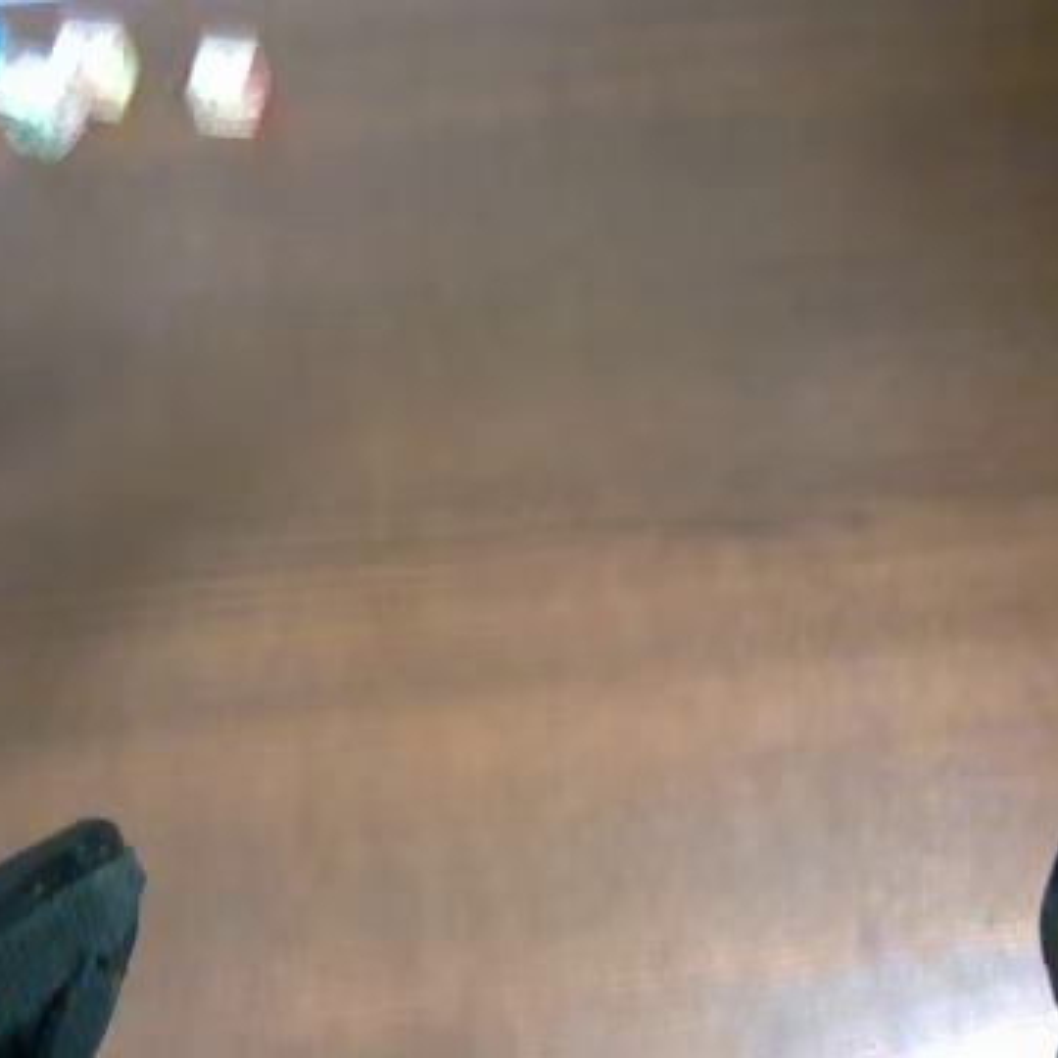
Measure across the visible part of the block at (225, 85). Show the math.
True span ≈ 4.2 cm
Endpoints: (189, 85), (268, 85)
Apparent span = 268 - 189 = 79 px
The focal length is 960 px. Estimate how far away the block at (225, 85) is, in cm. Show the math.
Depth = focal length * true span / apparent span = 960 * 4.2 / 79 = 51.0 cm
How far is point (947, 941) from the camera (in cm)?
37.5
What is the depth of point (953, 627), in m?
0.431
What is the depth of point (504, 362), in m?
0.484
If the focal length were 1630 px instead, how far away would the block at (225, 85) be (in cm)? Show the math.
Depth = focal length * true span / apparent span = 1630 * 4.2 / 79 = 86.7 cm
